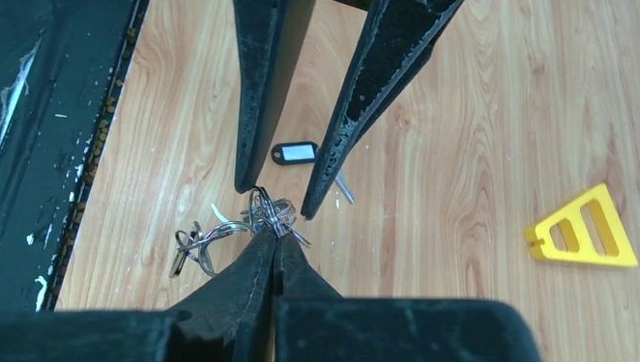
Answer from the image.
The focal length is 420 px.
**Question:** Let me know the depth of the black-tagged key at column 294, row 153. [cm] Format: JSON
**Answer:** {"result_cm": 39.0}

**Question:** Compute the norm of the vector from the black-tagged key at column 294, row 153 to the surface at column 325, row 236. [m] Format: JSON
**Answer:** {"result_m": 0.083}

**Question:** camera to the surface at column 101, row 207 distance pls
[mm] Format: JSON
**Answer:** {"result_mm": 323}

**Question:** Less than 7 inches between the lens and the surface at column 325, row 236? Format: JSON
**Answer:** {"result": false}

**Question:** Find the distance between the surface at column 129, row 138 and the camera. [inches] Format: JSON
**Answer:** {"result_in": 13.7}

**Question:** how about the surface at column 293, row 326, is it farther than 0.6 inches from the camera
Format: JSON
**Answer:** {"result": true}

